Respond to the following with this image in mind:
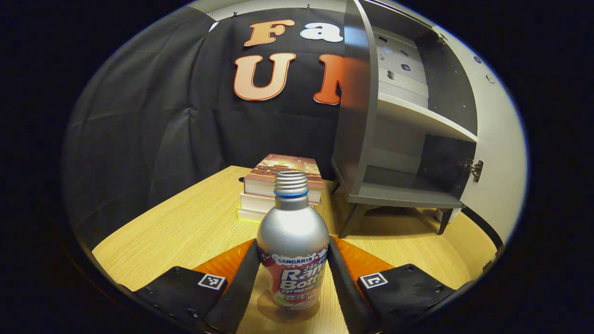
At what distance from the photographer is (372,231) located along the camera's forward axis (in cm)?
32.9

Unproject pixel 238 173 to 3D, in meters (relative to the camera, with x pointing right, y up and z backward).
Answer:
(-0.256, -0.032, -0.645)

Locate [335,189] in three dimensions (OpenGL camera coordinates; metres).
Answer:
(0.137, -0.088, -0.531)

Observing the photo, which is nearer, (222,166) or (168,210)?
(168,210)

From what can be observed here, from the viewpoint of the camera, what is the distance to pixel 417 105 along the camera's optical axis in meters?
0.194

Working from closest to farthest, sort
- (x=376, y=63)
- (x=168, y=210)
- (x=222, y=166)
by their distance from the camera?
(x=376, y=63) → (x=168, y=210) → (x=222, y=166)

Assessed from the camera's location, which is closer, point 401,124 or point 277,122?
point 401,124

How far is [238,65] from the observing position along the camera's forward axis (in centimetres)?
63.0

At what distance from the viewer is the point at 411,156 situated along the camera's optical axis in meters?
0.465

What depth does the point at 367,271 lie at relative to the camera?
0.072 m

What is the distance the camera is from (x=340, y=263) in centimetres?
9.0

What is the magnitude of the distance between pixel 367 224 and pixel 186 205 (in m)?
0.501

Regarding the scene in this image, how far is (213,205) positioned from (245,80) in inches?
27.32

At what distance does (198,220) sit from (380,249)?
0.431 meters

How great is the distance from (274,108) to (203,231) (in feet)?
2.114

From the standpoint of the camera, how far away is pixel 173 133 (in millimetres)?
606

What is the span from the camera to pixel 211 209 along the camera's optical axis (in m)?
0.357

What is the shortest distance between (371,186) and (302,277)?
26.3 cm

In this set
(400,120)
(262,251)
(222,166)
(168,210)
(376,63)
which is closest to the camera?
(262,251)

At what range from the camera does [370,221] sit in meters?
0.376

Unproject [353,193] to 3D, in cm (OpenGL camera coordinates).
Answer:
(10.1, -5.2, -26.0)

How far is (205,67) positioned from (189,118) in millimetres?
374

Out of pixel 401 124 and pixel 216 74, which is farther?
pixel 216 74
